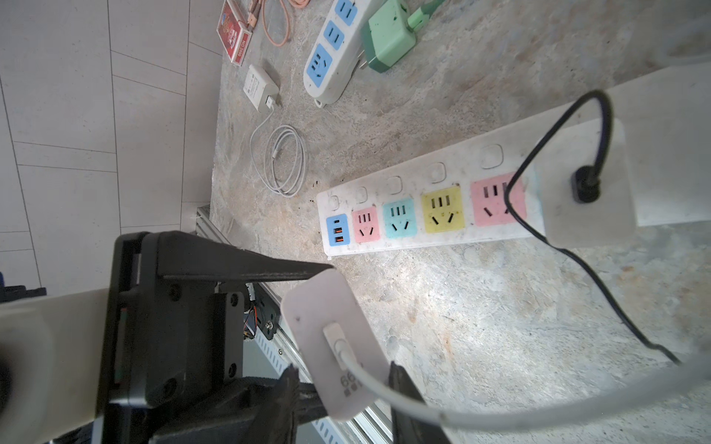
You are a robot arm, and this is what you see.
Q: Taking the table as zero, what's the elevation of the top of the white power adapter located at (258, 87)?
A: 2.8 cm
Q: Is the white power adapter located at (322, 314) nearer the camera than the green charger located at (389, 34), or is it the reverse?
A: the white power adapter
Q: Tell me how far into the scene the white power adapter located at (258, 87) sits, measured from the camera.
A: 40.7 cm
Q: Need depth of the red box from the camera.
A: 46.0 cm
